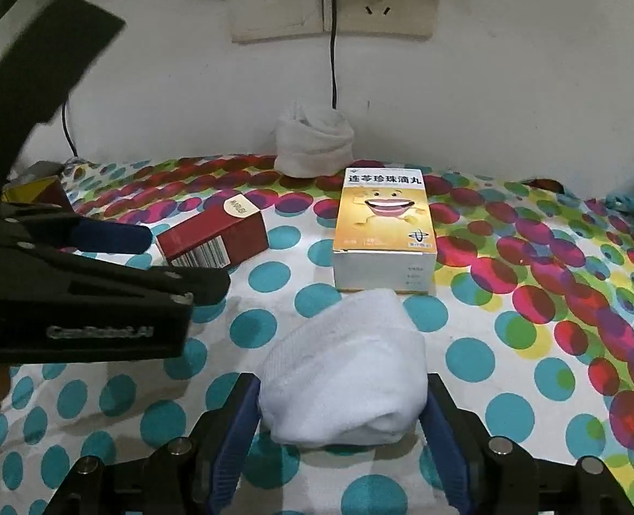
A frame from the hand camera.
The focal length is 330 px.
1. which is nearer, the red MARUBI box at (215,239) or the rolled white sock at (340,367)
The rolled white sock
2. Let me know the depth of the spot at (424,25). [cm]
Around 20.2 cm
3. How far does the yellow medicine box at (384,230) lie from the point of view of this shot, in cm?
Around 16.5 cm
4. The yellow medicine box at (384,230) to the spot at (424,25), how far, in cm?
Around 17.7 cm
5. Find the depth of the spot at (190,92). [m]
Around 0.295 m
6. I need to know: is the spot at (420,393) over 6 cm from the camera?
Yes
